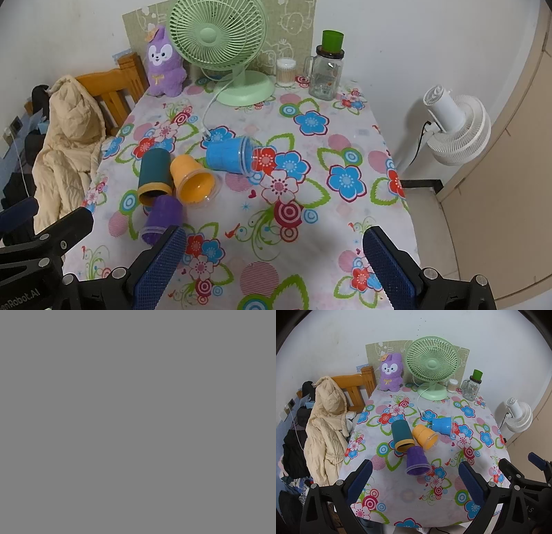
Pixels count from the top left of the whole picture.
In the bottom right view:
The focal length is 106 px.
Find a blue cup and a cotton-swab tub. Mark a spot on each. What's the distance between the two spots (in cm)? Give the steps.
Blue cup: at (443, 424), depth ≈ 36.8 cm
Cotton-swab tub: at (452, 385), depth ≈ 55.6 cm
Difference across the image ≈ 27.1 cm
Depth difference = 55.6 − 36.8 = 18.8 cm
Total distance = √(difference across the image² + depth difference²) = √(27.1² + 18.8²) = 33.0 cm
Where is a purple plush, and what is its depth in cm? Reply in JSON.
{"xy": [390, 373], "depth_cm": 49.9}
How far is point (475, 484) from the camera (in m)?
0.07
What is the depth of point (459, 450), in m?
0.37
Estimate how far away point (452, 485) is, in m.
0.29
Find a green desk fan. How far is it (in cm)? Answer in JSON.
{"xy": [431, 366], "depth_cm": 35.8}
